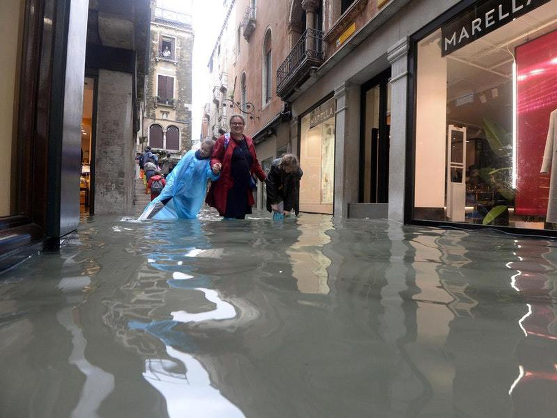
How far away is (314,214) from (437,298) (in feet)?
26.7

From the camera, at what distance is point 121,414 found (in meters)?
0.64

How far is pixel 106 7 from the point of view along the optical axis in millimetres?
6422

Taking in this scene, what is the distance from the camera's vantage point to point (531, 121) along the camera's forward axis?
4875mm

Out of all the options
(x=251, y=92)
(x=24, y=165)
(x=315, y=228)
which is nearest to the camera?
(x=24, y=165)

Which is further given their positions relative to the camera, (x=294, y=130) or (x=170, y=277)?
(x=294, y=130)

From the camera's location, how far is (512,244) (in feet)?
10.6

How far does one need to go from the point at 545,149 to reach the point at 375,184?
4065 mm

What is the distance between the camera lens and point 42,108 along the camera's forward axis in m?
2.17

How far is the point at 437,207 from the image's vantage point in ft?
20.8

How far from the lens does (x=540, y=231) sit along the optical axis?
170 inches

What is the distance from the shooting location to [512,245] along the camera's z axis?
311cm

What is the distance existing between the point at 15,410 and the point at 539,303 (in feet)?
5.18

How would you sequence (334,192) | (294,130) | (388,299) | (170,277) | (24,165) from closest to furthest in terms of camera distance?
1. (388,299)
2. (170,277)
3. (24,165)
4. (334,192)
5. (294,130)

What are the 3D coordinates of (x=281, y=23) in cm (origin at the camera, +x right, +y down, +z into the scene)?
(11, -657, 1294)

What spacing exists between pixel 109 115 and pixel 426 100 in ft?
20.2

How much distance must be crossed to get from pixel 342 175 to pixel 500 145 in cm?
374

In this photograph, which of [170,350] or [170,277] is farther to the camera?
[170,277]

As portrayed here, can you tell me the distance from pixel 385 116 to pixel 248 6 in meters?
12.4

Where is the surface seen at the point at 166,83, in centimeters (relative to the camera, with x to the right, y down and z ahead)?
(-979, -1093, 3192)

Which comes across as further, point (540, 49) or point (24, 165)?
point (540, 49)

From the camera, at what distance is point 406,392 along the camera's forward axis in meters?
0.72

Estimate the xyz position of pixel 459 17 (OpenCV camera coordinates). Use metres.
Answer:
(2.78, -2.93, 5.61)
